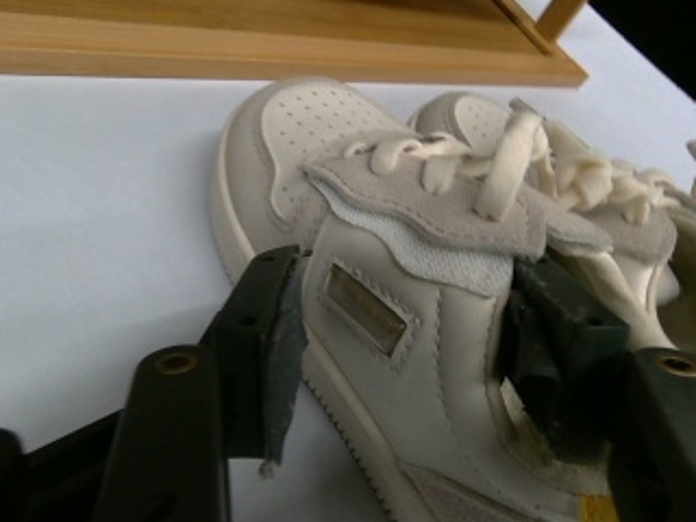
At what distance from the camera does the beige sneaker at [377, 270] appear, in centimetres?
It's about 9.1 centimetres away.
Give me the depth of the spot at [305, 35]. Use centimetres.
About 22.8 centimetres from the camera.
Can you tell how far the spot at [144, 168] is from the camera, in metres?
Estimated at 0.156 metres.
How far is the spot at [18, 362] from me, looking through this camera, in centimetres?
Estimated at 11.2 centimetres.
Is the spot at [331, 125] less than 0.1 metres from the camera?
No.
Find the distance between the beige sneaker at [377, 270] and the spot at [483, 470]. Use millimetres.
Roughly 41 millimetres in a straight line.
